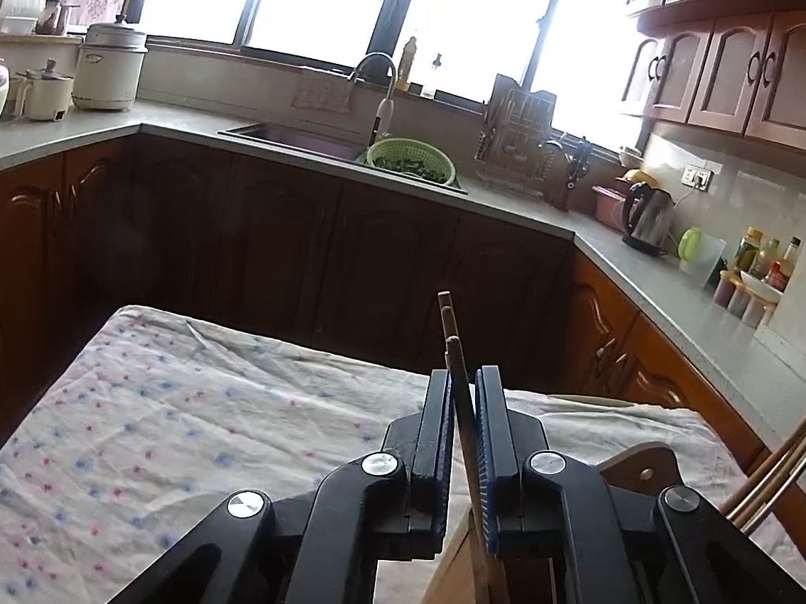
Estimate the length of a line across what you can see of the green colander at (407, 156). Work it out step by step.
True span ≈ 30.8 cm
Opposite edges: (370, 148), (454, 168)
Span in pixels = √((454 − 370)² + (168 − 148)²) = 86 px
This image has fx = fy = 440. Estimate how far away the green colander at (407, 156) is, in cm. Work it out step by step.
Distance from the camera = focal length × true span / span in pixels = 440 × 30.8 / 86 = 157.6 cm
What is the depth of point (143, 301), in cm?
124.6
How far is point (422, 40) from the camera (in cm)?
168.6
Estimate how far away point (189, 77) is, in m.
1.519
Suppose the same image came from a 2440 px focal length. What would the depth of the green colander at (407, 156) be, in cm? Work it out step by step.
Distance from the camera = focal length × true span / span in pixels = 2440 × 30.8 / 86 = 873.9 cm
